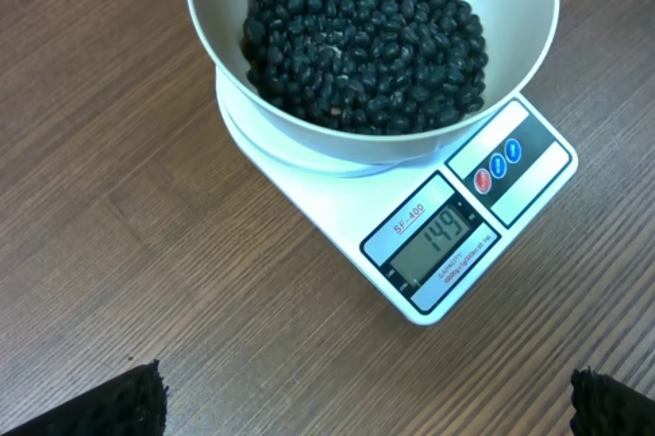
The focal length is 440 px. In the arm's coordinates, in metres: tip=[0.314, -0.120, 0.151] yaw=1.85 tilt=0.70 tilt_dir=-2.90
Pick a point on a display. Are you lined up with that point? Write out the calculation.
Display: at (424, 251)
Spot straight below the gripper: (365, 364)
Gap right in the image ≈ 0.033 m
Gap up in the image ≈ 0.064 m
Image right, in the arm's axes = (cos(yaw), sin(yaw)) = (cos(1.85), sin(1.85)) = (-0.276, 0.961)
Image up, in the arm's axes = (-sin(yaw), cos(yaw)) = (-0.961, -0.276)
Move = gap right * image right + gap up * image up = 0.033 * (-0.276, 0.961) + 0.064 * (-0.961, -0.276) = (-0.071, 0.014) m
New position = tip + move = (0.314, -0.120) + (-0.071, 0.014) = (0.243, -0.106) m
Length of the move = sqrt((-0.071)^2 + 0.014^2) = 0.072 m
Lined up (within 0.02 m)? 0.072 >= 0.02, so no
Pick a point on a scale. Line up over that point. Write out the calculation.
Scale: at (424, 216)
Spot straight below the gripper: (365, 364)
Gap right in the image ≈ 0.032 m
Gap up in the image ≈ 0.084 m
Image right, in the arm's axes = (cos(yaw), sin(yaw)) = (cos(1.85), sin(1.85)) = (-0.276, 0.961)
Image up, in the arm's axes = (-sin(yaw), cos(yaw)) = (-0.961, -0.276)
Move = gap right * image right + gap up * image up = 0.032 * (-0.276, 0.961) + 0.084 * (-0.961, -0.276) = (-0.090, 0.008) m
New position = tip + move = (0.314, -0.120) + (-0.090, 0.008) = (0.224, -0.112) m
Length of the move = sqrt((-0.090)^2 + 0.008^2) = 0.090 m
Lined up already (within 0.02 m)? 0.090 >= 0.02, so no
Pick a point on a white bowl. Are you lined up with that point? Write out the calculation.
White bowl: at (517, 14)
Spot straight below the gripper: (365, 364)
Gap right in the image ≈ 0.074 m
Gap up in the image ≈ 0.179 m
Image right, in the arm's axes = (cos(yaw), sin(yaw)) = (cos(1.85), sin(1.85)) = (-0.276, 0.961)
Image up, in the arm's axes = (-sin(yaw), cos(yaw)) = (-0.961, -0.276)
Move = gap right * image right + gap up * image up = 0.074 * (-0.276, 0.961) + 0.179 * (-0.961, -0.276) = (-0.192, 0.022) m
New position = tip + move = (0.314, -0.120) + (-0.192, 0.022) = (0.122, -0.098) m
Length of the move = sqrt((-0.192)^2 + 0.022^2) = 0.193 m
Lined up (within 0.02 m)? 0.193 >= 0.02, so no
